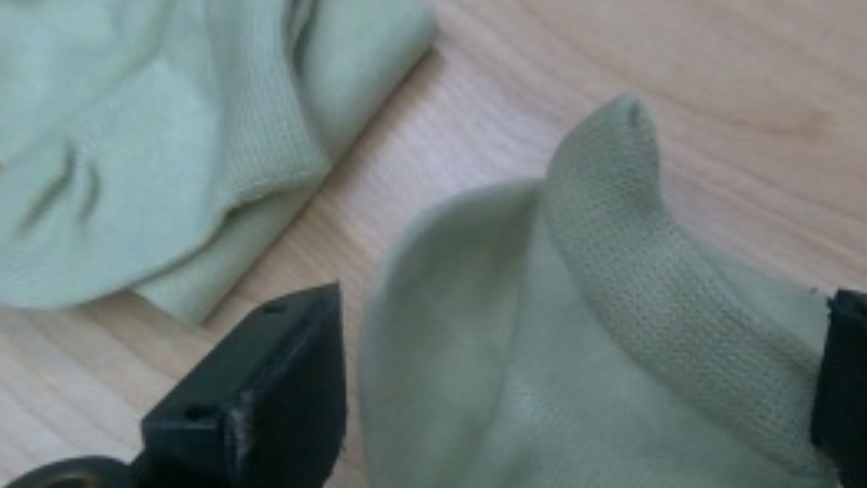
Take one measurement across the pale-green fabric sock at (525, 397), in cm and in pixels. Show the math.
True size ≈ 6.2 cm
Edge pixels: (360, 397), (809, 397)
Apparent size = 809 - 360 = 449 px
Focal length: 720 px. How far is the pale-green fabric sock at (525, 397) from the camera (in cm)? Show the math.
Distance = focal length * true size / apparent size = 720 * 6.2 / 449 = 9.9 cm
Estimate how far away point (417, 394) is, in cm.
10.7
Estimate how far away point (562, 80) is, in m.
0.15
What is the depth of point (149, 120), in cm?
14.0
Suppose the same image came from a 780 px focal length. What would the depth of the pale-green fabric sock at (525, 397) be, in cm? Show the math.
Distance = focal length * true size / apparent size = 780 * 6.2 / 449 = 10.8 cm
